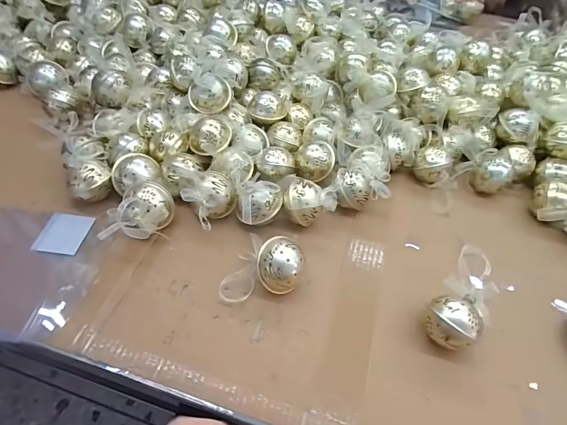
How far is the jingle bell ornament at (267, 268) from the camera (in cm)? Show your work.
Edges: (220, 282), (298, 282)
Real size ≈ 8.6 cm
Apparent size = 298 - 220 = 78 px
Focal length ≈ 370 px
Distance from the camera = focal length * real size / apparent size = 370 * 8.6 / 78 = 40.8 cm
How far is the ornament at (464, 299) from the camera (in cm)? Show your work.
Edges: (488, 259), (436, 343)
Real size ≈ 10.3 cm
Apparent size = sqrt((488 - 436)^2 + (343 - 259)^2) = 99 px
Distance from the camera = focal length * real size / apparent size = 370 * 10.3 / 99 = 38.5 cm
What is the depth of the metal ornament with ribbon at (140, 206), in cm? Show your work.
Edges: (154, 182), (100, 239)
Real size ≈ 9.3 cm
Apparent size = sqrt((154 - 100)^2 + (239 - 182)^2) = 79 px
Distance from the camera = focal length * real size / apparent size = 370 * 9.3 / 79 = 43.6 cm
